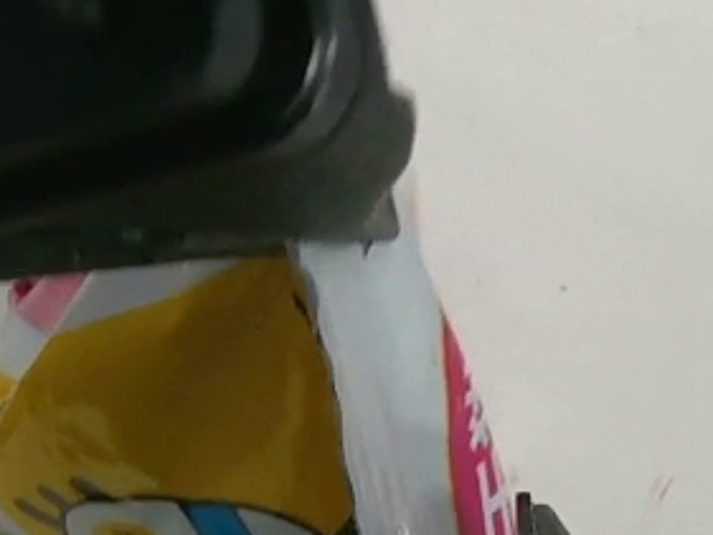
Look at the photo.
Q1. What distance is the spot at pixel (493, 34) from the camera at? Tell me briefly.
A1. The estimated depth of the spot at pixel (493, 34) from the camera is 0.485 meters.

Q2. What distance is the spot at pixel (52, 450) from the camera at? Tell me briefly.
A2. The estimated depth of the spot at pixel (52, 450) from the camera is 0.196 meters.

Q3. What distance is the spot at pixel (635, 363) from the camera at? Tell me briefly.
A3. The estimated depth of the spot at pixel (635, 363) from the camera is 0.476 meters.

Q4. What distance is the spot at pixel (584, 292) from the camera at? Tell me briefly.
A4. The estimated depth of the spot at pixel (584, 292) from the camera is 0.474 meters.

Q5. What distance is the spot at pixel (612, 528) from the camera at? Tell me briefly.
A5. The estimated depth of the spot at pixel (612, 528) from the camera is 0.456 meters.

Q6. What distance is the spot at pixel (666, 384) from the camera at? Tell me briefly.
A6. The estimated depth of the spot at pixel (666, 384) from the camera is 0.480 meters.

